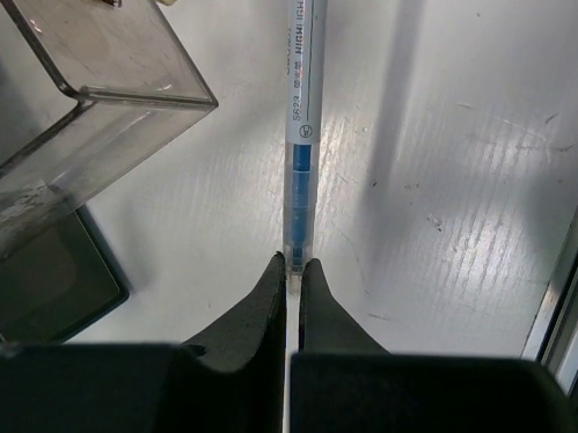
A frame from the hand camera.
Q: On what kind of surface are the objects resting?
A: A pale, scuffed flat surface
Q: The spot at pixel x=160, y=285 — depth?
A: roughly 0.256 m
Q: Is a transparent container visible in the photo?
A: Yes, a transparent container is visible.
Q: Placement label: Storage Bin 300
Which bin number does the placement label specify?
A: The placement label specifies bin number 300.
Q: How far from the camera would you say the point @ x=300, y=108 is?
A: roughly 0.118 m
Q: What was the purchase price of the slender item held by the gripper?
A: The photo cannot tell.
